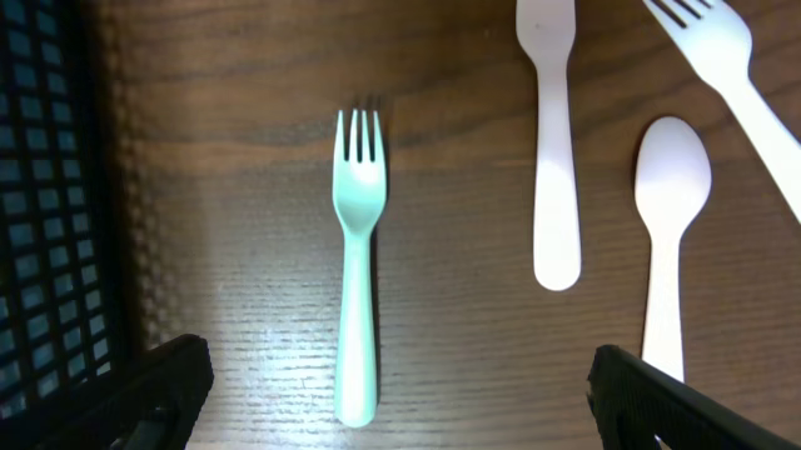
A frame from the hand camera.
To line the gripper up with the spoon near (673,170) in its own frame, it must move 1.5 centimetres up.
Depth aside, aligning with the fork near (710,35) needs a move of 14.0 centimetres right and 7.3 centimetres up.
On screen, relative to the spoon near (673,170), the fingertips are lower.
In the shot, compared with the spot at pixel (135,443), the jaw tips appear higher.
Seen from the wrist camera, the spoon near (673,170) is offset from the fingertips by 13.1 centimetres right.
